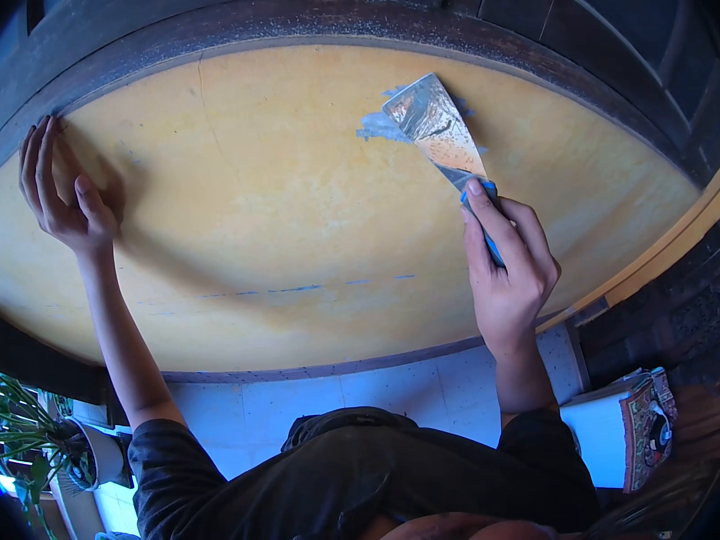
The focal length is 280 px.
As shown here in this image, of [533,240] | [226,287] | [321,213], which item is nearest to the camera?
[533,240]

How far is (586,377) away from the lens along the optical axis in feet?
4.70

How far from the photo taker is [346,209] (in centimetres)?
28.6

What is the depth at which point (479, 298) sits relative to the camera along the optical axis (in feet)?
0.74

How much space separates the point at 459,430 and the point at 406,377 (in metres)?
0.51

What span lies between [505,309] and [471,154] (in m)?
0.12

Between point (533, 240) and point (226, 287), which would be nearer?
point (533, 240)

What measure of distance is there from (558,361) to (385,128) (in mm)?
2085

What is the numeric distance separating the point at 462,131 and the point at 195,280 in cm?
38.8

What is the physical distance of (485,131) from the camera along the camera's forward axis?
20.9cm

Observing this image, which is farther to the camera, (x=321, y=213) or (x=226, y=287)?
(x=226, y=287)

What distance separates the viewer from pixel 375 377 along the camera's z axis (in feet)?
4.94

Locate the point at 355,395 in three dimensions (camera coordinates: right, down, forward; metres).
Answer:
(-0.026, 0.715, 1.469)

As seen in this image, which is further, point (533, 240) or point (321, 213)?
point (321, 213)

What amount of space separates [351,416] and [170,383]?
1.59 metres

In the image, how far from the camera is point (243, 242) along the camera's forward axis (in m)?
0.30

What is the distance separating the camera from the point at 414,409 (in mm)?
1446

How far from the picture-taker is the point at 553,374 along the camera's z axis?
4.862 feet

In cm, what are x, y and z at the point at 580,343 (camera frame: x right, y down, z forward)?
(169.7, 58.7, 158.0)

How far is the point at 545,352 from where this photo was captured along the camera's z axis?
158.2cm

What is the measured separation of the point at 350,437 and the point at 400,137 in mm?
402

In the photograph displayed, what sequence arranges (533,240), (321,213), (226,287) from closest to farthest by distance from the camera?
(533,240), (321,213), (226,287)

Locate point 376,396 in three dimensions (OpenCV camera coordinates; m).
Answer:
(0.095, 0.729, 1.478)
